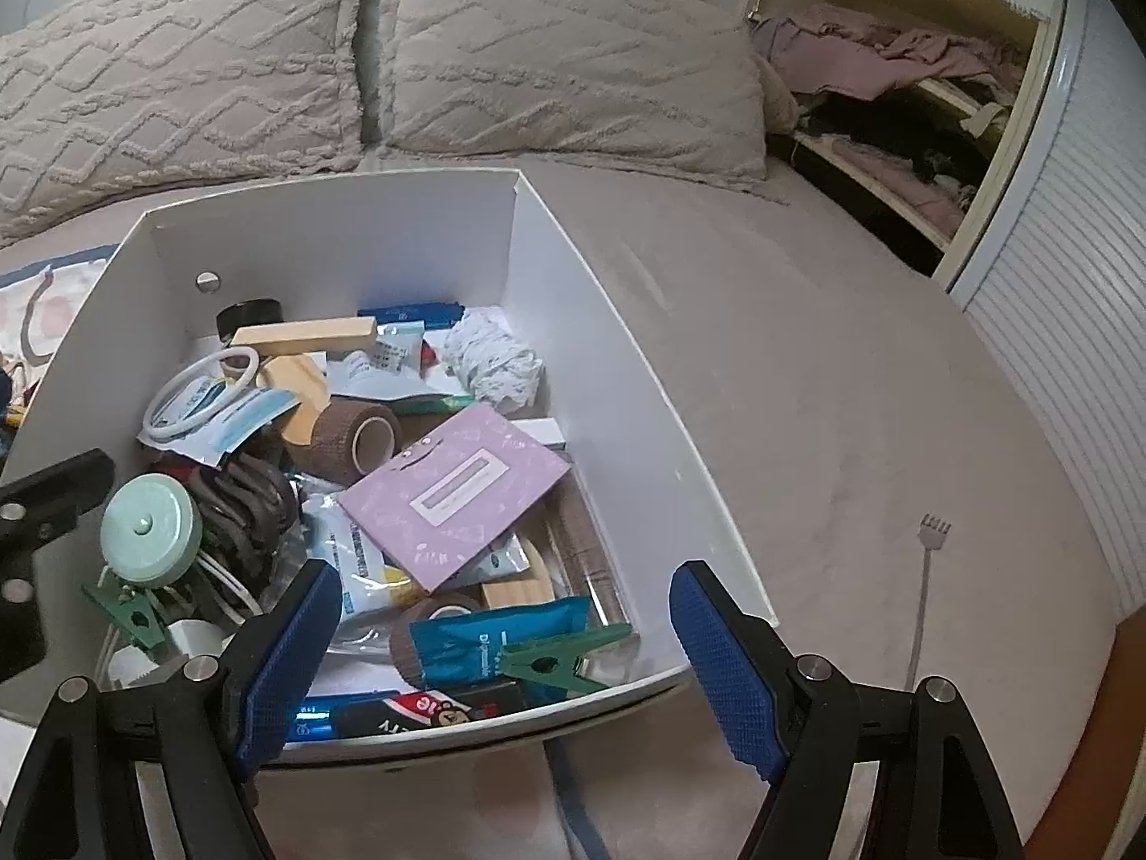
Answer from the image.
- With x increasing rightward, is the step dx from the image centre to the box at (332, 246) positive?
- no
- Which way should the wrist camera pan, left or right, to bring the rough brown crepe bandage roll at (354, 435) to the middle of the image?
- left
- To centre the rough brown crepe bandage roll in view, should the wrist camera pan right or left?
- left
- Would you be wrong to say the box at (332, 246) is in neither the centre nor the left of the picture?
- yes
